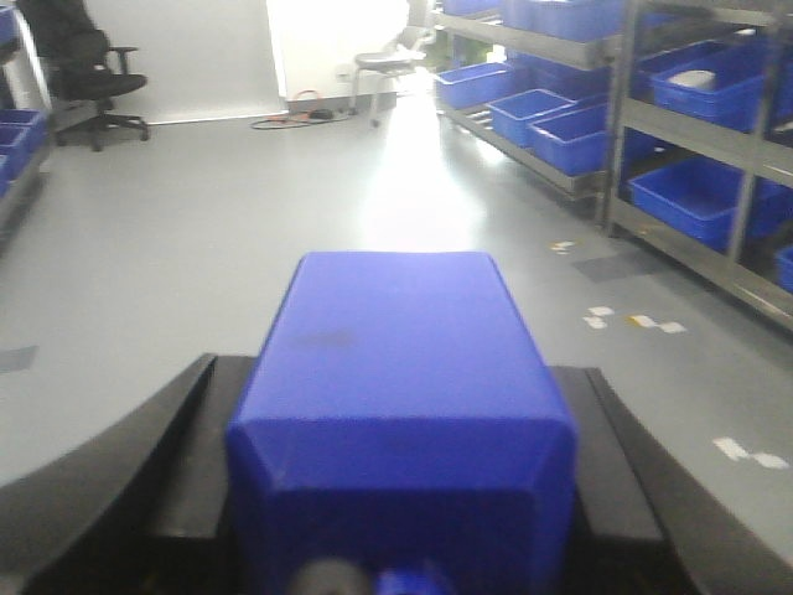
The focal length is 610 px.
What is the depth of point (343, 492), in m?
0.069
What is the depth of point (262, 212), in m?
2.900
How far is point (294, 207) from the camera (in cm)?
294.7
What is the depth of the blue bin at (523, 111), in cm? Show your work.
True size ≈ 33.8 cm
Opposite edges: (499, 135), (545, 91)
Size in the image = sqrt((545 - 499)^2 + (135 - 91)^2) = 64 px
Distance = focal length * true size / size in the image = 610 * 33.8 / 64 = 322.2 cm
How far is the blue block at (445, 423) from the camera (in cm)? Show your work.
True size ≈ 4.2 cm
Opposite edges: (231, 423), (573, 423)
Size in the image = 573 - 231 = 342 px
Distance = focal length * true size / size in the image = 610 * 4.2 / 342 = 7.5 cm
